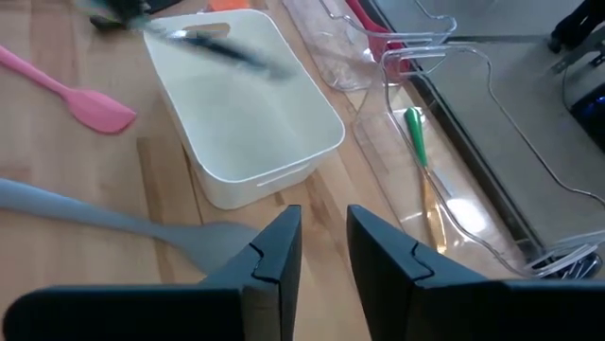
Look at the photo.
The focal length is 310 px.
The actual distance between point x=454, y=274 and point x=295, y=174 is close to 0.248 metres.
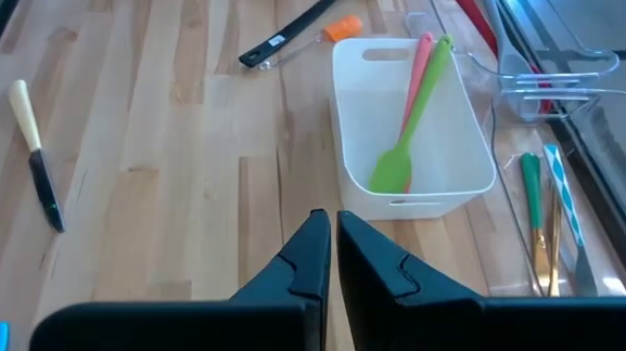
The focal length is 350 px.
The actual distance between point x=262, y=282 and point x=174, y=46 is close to 0.492 metres.
